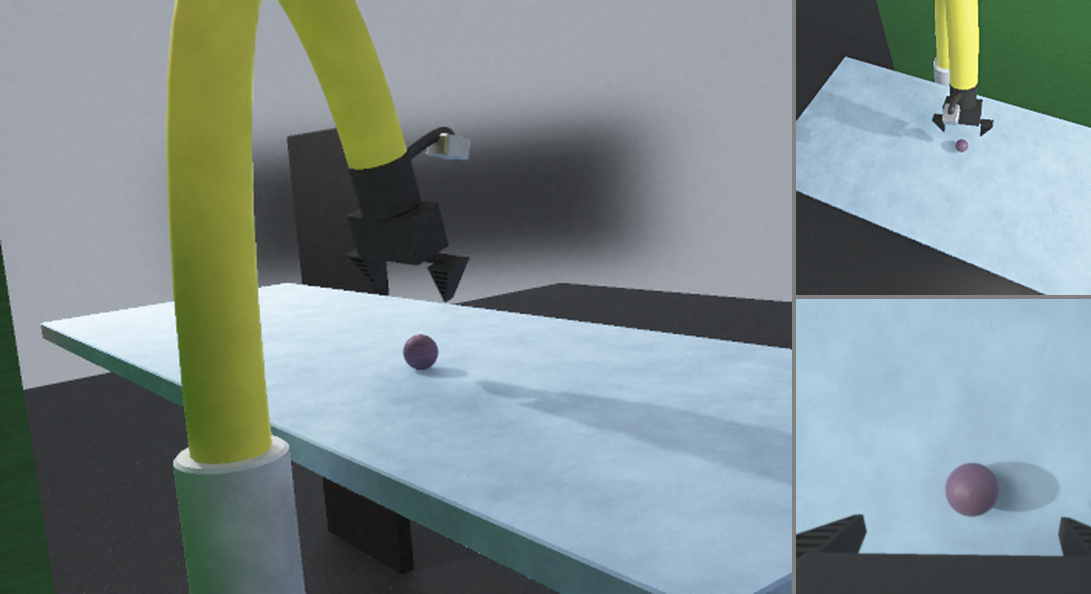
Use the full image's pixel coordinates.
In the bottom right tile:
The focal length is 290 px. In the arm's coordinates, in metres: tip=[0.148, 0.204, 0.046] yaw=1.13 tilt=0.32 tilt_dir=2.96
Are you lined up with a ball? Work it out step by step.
Ball: at (971, 489)
Spot straight below the gripper: (973, 502)
Offset right in the picture ≈ -0.002 m
Offset up in the picture ≈ 0.008 m
Picture right, in the arm's axes = (cos(yaw), sin(yaw)) = (cos(1.13), sin(1.13)) = (0.427, 0.904)
Picture up, in the arm's axes = (-sin(yaw), cos(yaw)) = (-0.904, 0.427)
Move = offset right × picture right + offset up × picture up = -0.002 × (0.427, 0.904) + 0.008 × (-0.904, 0.427) = (-0.008, 0.002) m
Target = tip + move = (0.148, 0.204) + (-0.008, 0.002) = (0.140, 0.206) m
Distance to move = √((-0.008)² + 0.002²) = 0.008 m
Lined up (within 0.02 m)? 0.008 < 0.02, so yes
